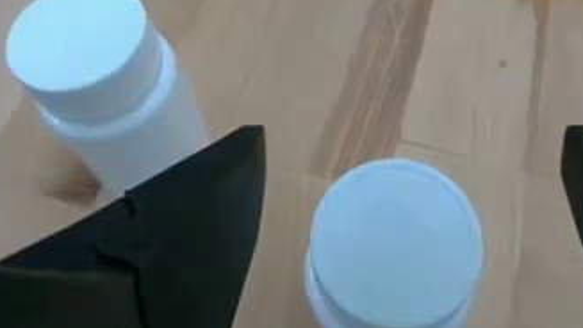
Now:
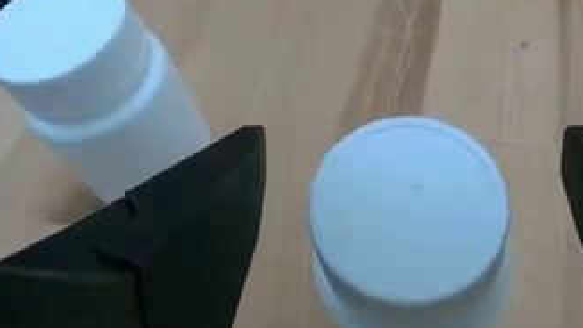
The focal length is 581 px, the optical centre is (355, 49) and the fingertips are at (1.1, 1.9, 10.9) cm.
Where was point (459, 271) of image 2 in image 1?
[437, 303]
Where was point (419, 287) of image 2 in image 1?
[403, 315]
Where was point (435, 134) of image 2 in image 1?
[423, 178]
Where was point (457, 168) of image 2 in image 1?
[445, 215]
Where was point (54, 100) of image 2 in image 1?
[75, 105]
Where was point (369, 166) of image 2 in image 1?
[366, 205]
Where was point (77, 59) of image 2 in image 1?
[100, 71]
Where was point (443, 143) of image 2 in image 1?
[429, 186]
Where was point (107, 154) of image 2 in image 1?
[116, 149]
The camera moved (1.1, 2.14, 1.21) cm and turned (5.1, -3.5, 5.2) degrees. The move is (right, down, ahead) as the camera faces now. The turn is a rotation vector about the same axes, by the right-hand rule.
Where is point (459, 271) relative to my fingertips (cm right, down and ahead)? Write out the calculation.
In image 1: (437, 303)
Lens distortion: small
Corrected for the turn = (437, 303) rotated by (-5.1, 3.5, -5.2) degrees = (505, 360)
Parallax in y = 360 - 271 = 89 px
Pixels from centre = 360 - 49 = 311 px
Depth = (focal length * move down - pixels from centre * move ahead) / parallax = (581 * 2.14 - 311 * 1.21) / 89 = (1243.34 - 376.31) / 89 = 867.03 / 89 = 9.7 cm
Right of the camera = (x - centre x) * depth / focal length = (459 - 355) * 9.7 / 581 = 1.7 cm
Down from the camera = (y - centre y) * depth / focal length = (271 - 49) * 9.7 / 581 = 3.7 cm
From the fingertips = (right, down, depth) - fingertips = (1.7, 3.7, 9.7) - (1.1, 1.9, 10.9) = (0.6, 1.8, -1.2) cm
Between the fingers? maybe
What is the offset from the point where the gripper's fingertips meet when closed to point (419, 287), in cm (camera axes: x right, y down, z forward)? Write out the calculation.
In image 1: (403, 315)
Lens distortion: small
Corrected for the turn = (403, 315) rotated by (-5.1, 3.5, -5.2) degrees = (470, 375)
Parallax in y = 375 - 287 = 88 px
Pixels from centre = 375 - 49 = 326 px
Depth = (focal length * move down - pixels from centre * move ahead) / parallax = (581 * 2.14 - 326 * 1.21) / 88 = (1243.34 - 394.46) / 88 = 848.88 / 88 = 9.6 cm
Right of the camera = (x - centre x) * depth / focal length = (419 - 355) * 9.6 / 581 = 1.1 cm
Down from the camera = (y - centre y) * depth / focal length = (287 - 49) * 9.6 / 581 = 3.9 cm
From the fingertips = (right, down, depth) - fingertips = (1.1, 3.9, 9.6) - (1.1, 1.9, 10.9) = (0.0, 2.0, -1.3) cm
Between the fingers? maybe
